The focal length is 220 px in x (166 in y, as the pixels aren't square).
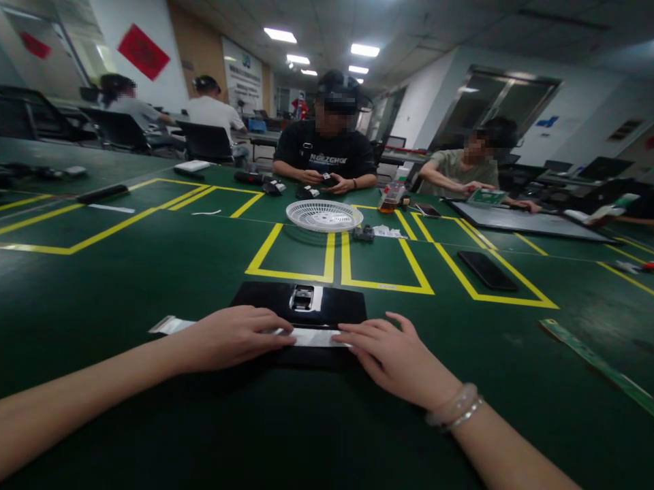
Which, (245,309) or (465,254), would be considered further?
(465,254)

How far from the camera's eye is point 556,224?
0.913 meters

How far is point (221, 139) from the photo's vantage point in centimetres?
202.8

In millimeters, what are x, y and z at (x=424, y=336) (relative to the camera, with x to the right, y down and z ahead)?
(159, 198, 354)

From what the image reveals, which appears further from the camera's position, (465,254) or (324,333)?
(465,254)

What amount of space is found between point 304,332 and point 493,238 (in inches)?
29.81

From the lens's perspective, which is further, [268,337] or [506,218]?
[506,218]

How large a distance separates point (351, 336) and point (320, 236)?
0.370 metres

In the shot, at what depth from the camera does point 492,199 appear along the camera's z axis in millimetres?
998

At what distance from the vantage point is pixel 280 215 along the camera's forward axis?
0.674 meters

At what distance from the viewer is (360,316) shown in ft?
1.183

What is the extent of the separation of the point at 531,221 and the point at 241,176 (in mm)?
1226

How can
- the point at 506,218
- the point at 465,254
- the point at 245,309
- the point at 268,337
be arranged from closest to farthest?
the point at 268,337 → the point at 245,309 → the point at 465,254 → the point at 506,218

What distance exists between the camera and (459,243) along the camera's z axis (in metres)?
0.669

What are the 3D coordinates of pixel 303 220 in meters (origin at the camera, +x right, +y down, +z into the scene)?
(-0.065, -0.093, 0.619)

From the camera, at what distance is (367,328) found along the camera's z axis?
0.305 metres

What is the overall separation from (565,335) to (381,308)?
336 mm

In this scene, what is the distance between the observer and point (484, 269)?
0.545 metres

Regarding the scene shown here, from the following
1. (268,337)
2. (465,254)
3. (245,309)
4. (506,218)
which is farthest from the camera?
(506,218)

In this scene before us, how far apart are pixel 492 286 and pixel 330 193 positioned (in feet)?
2.189

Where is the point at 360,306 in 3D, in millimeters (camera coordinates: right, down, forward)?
(60, 144, 385)

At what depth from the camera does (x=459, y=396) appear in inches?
8.68

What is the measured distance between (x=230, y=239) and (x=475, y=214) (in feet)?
3.104
